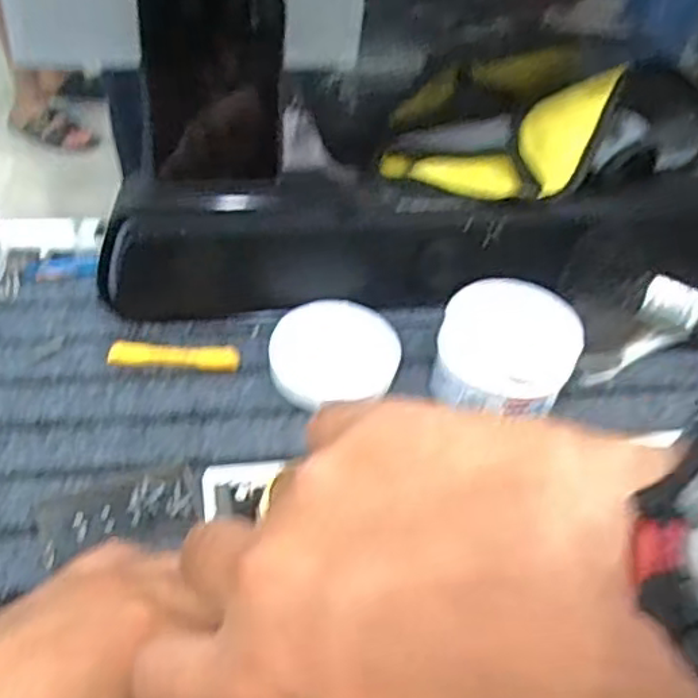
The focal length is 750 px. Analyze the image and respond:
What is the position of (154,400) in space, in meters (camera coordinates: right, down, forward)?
(-0.117, 0.031, 0.443)

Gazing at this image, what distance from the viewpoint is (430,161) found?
1.726 feet

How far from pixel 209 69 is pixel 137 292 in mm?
144

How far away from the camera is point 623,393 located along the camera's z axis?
1.612 feet

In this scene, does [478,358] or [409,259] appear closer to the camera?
[478,358]

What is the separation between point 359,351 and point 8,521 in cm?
22.4

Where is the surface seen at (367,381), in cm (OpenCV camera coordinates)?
(1.1, 2.0, 45.9)

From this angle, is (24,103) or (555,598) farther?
(24,103)

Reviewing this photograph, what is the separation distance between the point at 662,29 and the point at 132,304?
3.126 feet

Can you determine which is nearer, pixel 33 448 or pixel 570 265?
pixel 33 448

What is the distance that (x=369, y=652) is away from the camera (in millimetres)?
138

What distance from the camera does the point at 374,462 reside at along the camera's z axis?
0.528 ft

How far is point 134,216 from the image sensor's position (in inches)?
17.53

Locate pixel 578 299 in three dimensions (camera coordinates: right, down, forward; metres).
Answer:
(0.146, -0.032, 0.498)

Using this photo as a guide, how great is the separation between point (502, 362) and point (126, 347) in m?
0.227

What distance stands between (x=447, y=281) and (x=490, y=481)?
364mm

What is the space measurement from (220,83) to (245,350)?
16.2cm

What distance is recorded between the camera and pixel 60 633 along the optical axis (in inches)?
9.21

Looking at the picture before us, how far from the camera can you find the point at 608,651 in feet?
0.398

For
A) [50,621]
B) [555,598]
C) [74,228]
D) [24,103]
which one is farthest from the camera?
[24,103]

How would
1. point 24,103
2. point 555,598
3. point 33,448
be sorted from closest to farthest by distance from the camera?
point 555,598 < point 33,448 < point 24,103

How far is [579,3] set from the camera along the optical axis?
876 millimetres

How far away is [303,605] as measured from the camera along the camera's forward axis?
14.7 cm
